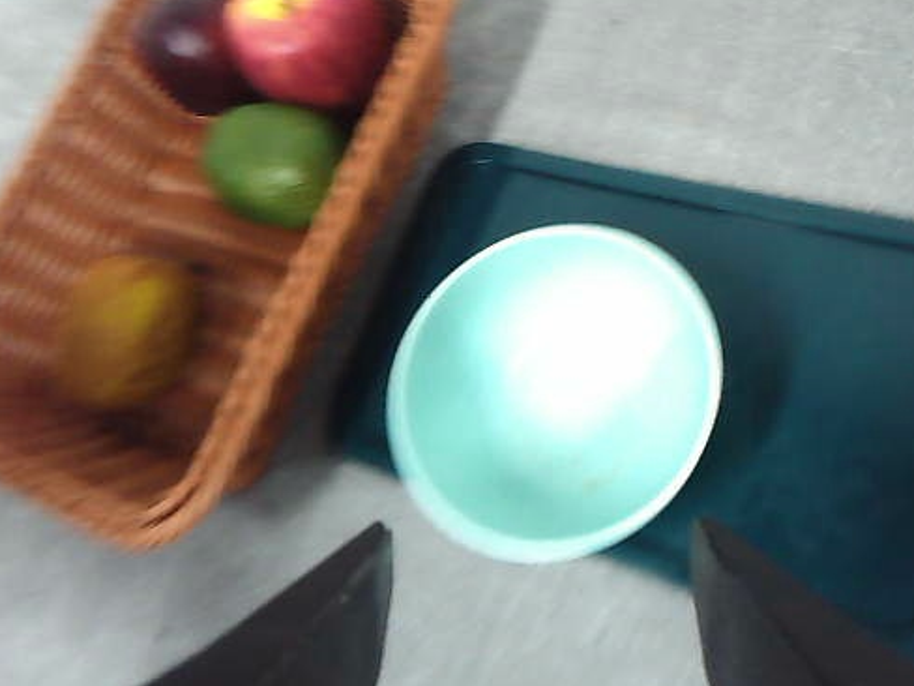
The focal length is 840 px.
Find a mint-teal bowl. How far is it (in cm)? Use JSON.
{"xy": [555, 390], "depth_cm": 35.1}
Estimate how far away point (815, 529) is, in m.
0.310
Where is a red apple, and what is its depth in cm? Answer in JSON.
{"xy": [308, 21], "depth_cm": 36.5}
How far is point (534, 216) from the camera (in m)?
0.389
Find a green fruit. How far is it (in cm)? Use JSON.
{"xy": [270, 162], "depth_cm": 36.8}
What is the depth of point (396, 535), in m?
0.361
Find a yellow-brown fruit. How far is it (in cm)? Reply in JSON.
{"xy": [126, 330], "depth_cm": 36.6}
